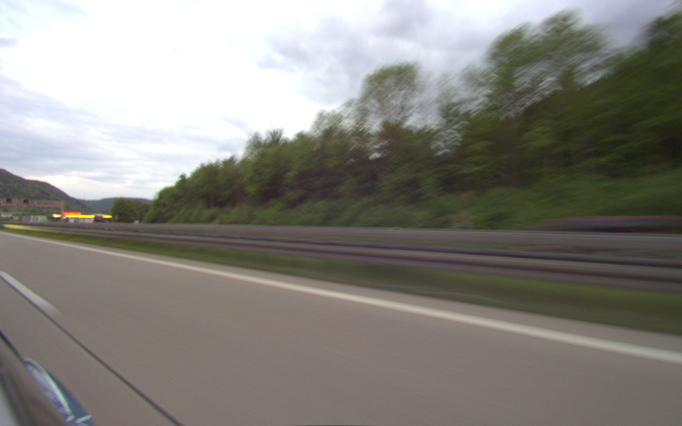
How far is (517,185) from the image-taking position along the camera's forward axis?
3855 cm

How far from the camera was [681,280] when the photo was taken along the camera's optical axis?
15.1 feet

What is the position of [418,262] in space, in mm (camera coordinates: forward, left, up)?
(7048, -1648, -983)

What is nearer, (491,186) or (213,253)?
(213,253)

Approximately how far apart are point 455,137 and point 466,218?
13.4m

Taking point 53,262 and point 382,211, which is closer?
point 53,262

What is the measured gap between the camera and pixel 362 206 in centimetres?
4384

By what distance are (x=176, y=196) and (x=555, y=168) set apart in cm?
7294

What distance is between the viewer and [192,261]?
1178 cm

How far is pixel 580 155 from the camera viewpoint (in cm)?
3392

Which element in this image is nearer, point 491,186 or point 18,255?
point 18,255

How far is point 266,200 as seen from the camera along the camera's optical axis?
62.1 meters

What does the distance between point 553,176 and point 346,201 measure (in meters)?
23.1

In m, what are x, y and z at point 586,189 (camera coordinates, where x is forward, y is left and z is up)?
(26.52, -18.75, 1.62)

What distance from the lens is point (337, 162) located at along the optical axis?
163 feet

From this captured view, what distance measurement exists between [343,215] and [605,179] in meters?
26.1

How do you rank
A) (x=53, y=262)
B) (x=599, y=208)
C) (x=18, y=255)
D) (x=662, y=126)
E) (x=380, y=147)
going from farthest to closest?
(x=380, y=147) → (x=662, y=126) → (x=599, y=208) → (x=18, y=255) → (x=53, y=262)

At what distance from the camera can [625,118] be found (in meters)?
31.6

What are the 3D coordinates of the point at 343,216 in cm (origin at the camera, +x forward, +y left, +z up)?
(4395, -98, -55)

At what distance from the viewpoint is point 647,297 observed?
17.3 ft

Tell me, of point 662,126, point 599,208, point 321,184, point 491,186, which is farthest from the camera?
point 321,184

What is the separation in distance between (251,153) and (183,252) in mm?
52090

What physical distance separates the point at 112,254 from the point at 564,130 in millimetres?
38883
